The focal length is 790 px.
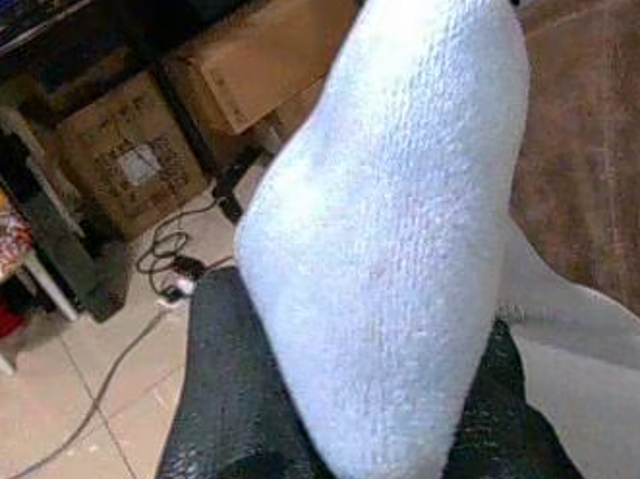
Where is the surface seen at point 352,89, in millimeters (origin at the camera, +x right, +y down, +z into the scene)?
(3, -13, 67)

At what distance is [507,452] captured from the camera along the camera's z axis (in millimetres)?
65

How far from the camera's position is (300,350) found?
2.61 inches

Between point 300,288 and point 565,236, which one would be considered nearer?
point 300,288

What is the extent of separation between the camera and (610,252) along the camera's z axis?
622 millimetres

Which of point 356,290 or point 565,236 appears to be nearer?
point 356,290

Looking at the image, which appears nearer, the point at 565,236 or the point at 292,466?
the point at 292,466

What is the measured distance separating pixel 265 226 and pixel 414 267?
0.65 inches

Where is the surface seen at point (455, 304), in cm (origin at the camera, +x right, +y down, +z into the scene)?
(1.1, 0.5, 6.2)

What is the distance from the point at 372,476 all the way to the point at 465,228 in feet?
0.068

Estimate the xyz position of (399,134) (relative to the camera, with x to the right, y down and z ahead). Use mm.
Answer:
(6, -8, 63)

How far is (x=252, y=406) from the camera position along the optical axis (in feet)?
0.217

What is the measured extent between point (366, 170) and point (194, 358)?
0.028m

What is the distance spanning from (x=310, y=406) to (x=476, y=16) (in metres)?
0.035

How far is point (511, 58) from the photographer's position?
0.067 metres

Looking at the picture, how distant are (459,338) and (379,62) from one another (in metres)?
0.024

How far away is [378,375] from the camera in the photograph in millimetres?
61

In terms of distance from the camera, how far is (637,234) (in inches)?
23.66

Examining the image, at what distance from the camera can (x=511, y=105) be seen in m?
0.066

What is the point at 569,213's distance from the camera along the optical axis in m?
0.628
